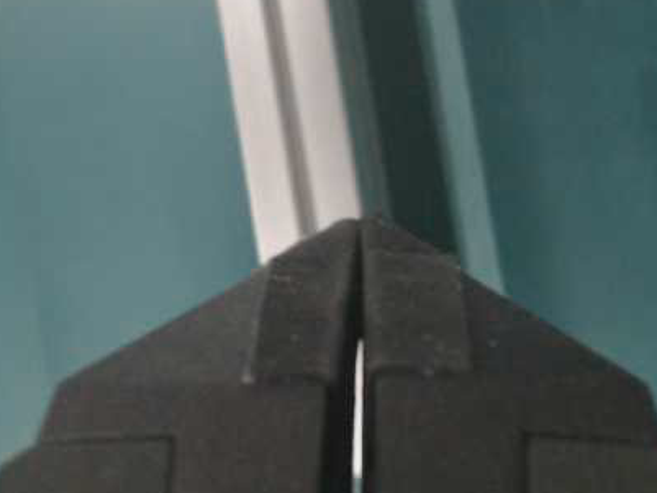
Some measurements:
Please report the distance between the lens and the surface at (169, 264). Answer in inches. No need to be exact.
13 inches, roughly.
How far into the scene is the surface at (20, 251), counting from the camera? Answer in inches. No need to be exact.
14 inches.
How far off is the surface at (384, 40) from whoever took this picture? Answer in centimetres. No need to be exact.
Estimated at 32 centimetres.
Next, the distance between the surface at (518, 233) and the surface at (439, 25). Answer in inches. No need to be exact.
~3 inches
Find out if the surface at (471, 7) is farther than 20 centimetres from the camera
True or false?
true
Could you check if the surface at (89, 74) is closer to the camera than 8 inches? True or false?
false
